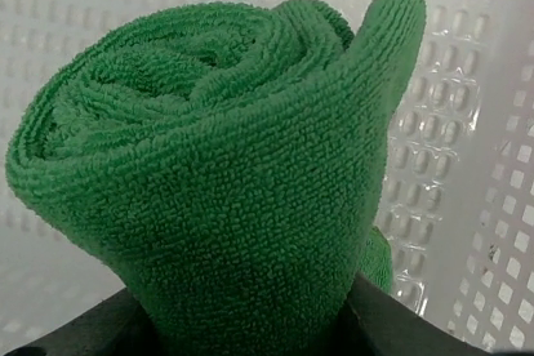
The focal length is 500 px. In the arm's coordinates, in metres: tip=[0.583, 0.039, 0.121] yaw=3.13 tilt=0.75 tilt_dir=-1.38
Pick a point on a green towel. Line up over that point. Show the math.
Green towel: at (205, 150)
Spot straight below the gripper: (303, 189)
Gap right in the picture ≈ 0.011 m (measured in the arm's xy plane; from this camera angle, the point appears left of the landing spot)
Gap up in the picture ≈ 0.035 m
Picture right, in the arm's axes = (cos(yaw), sin(yaw)) = (cos(3.13), sin(3.13)) = (-1.000, 0.012)
Picture up, in the arm's axes = (-sin(yaw), cos(yaw)) = (-0.012, -1.000)
Move = gap right × picture right + gap up × picture up = 0.011 × (-1.000, 0.012) + 0.035 × (-0.012, -1.000) = (-0.011, -0.035) m
New position = tip + move = (0.583, 0.039) + (-0.011, -0.035) = (0.572, 0.004) m
Distance to move = √((-0.011)² + (-0.035)²) = 0.037 m
Lined up before moving (within 0.02 m)? 0.037 ≥ 0.02, so no
